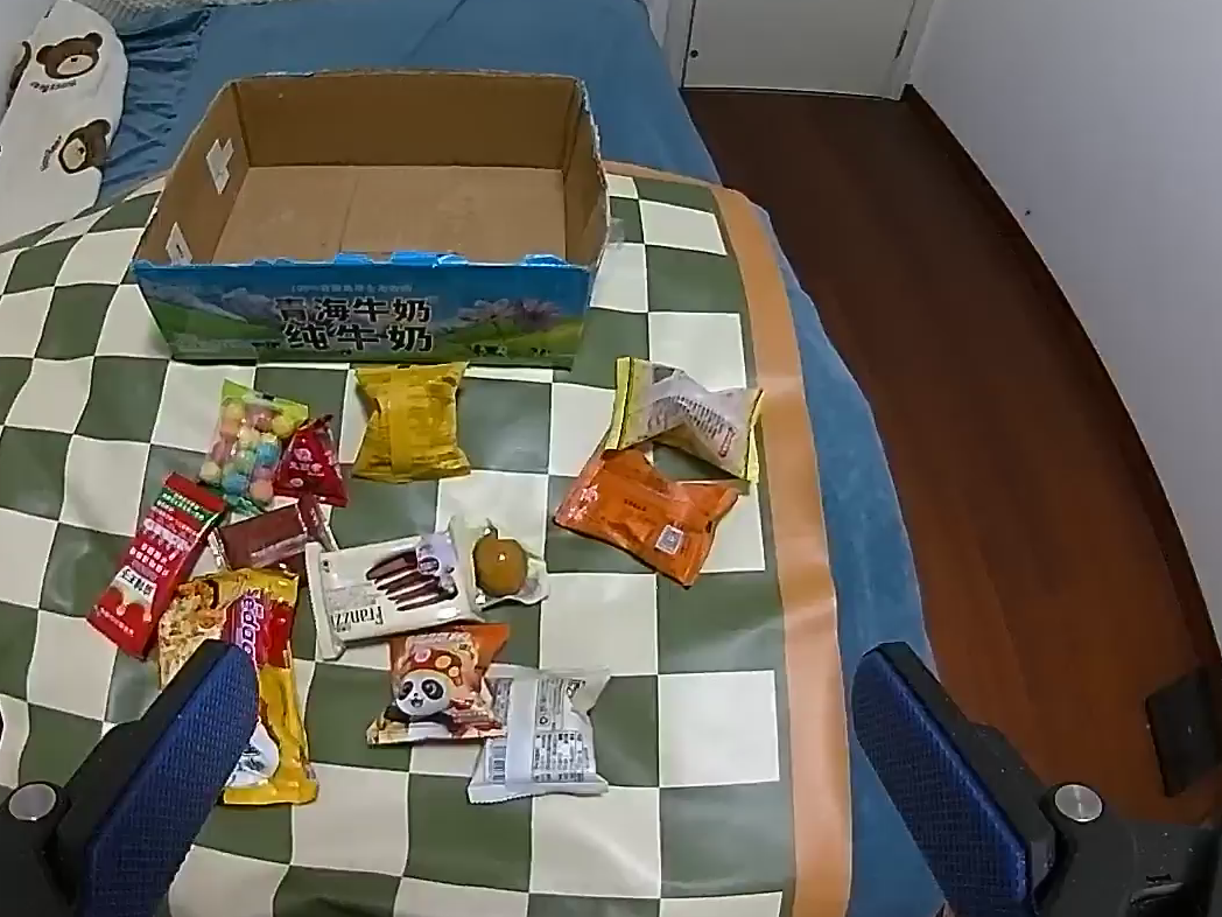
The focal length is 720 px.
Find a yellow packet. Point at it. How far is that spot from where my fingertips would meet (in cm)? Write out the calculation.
Where the fingertips would meet: pixel (555, 640), depth ≈ 12.9 cm
Yellow packet: pixel (412, 419), depth ≈ 49.6 cm
Forward = object depth - fingertip depth = 49.6 - 12.9 = 36.7 cm
Right of the fingertips ≈ -9.7 cm
Down from the fingertips ≈ -5.2 cm
Total distance = √(forward² + right² + down²) = √(36.7² + (-9.7)² + (-5.2)²) = 38.3 cm
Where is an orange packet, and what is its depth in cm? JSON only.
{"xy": [640, 515], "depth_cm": 49.8}
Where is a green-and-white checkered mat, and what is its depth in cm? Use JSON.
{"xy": [673, 744], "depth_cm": 42.4}
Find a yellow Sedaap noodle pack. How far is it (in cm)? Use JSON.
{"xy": [278, 697], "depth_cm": 44.2}
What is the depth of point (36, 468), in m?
0.486
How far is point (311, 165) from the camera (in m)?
0.656
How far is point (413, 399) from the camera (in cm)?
49.5
